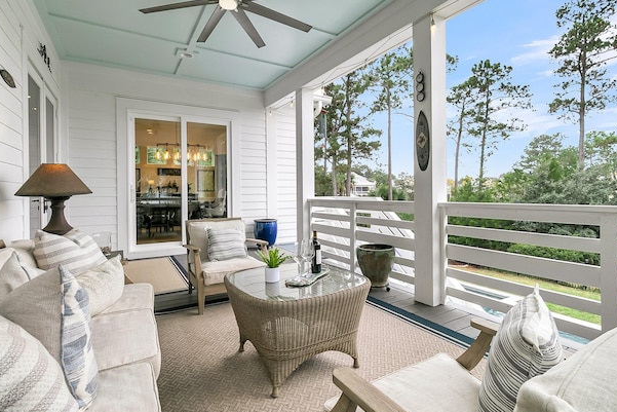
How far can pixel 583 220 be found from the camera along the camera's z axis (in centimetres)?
217

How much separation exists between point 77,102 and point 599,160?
6.55 m

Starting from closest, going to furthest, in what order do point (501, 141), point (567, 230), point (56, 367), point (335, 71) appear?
point (56, 367), point (567, 230), point (501, 141), point (335, 71)

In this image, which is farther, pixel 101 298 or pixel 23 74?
pixel 23 74

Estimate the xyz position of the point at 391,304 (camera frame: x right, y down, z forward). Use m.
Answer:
(0.82, 0.97, 3.12)

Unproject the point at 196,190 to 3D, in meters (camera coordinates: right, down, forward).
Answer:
(-2.12, -0.29, 5.90)

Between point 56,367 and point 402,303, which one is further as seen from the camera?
point 402,303

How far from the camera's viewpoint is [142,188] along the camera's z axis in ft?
17.8

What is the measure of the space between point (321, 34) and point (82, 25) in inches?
115

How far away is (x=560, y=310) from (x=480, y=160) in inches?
68.9

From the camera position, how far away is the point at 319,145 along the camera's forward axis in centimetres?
766

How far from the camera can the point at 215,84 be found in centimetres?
585

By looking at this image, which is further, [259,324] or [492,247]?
[492,247]

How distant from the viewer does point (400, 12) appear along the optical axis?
327cm

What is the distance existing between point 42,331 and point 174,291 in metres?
2.80

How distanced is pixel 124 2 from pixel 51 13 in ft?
3.12

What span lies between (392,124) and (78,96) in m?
5.67

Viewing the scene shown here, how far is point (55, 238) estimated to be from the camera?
6.22ft

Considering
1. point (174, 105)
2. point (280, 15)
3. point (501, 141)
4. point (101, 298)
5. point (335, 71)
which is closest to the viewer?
point (101, 298)

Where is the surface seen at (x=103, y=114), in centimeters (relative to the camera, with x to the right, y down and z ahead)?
(-333, -148, 500)

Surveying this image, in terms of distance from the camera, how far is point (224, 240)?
3249 millimetres

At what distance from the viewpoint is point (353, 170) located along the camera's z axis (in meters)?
7.29

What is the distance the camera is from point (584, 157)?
9.30 ft
